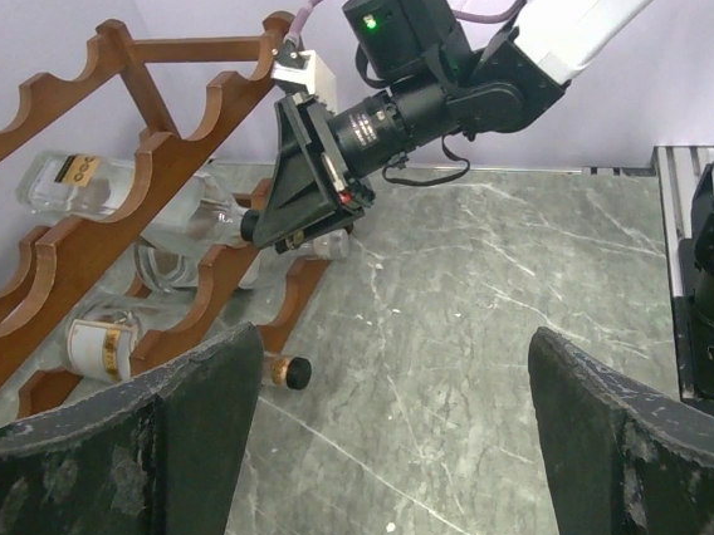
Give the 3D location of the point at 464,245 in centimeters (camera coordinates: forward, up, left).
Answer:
(63.3, 2.6, -12.8)

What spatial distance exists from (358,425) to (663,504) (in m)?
0.447

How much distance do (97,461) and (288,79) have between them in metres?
0.446

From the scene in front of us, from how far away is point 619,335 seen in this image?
49.7 centimetres

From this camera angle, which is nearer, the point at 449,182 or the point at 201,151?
the point at 201,151

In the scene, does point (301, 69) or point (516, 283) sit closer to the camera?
point (301, 69)

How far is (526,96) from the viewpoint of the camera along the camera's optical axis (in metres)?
0.380

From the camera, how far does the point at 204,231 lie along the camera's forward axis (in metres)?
0.500

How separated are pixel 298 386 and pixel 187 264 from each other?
255 millimetres

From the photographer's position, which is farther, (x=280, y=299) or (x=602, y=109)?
(x=602, y=109)

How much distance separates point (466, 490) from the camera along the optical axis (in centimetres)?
42.9

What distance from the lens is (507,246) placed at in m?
0.615

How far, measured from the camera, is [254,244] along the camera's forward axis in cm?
47.0

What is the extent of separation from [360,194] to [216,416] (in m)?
0.354

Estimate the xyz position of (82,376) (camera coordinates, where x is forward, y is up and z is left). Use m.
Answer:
(0.560, -0.107, 0.267)

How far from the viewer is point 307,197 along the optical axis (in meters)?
0.453

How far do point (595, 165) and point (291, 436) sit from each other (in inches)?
21.50

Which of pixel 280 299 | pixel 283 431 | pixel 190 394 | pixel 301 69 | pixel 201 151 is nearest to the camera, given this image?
pixel 190 394

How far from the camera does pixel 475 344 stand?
52.9 centimetres

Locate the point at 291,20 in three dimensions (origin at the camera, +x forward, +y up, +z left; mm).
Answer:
(511, 228, 59)

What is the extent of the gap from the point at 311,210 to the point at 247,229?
72mm

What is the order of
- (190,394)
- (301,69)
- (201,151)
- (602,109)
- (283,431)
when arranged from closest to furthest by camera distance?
1. (190,394)
2. (201,151)
3. (301,69)
4. (283,431)
5. (602,109)

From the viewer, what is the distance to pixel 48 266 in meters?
0.328
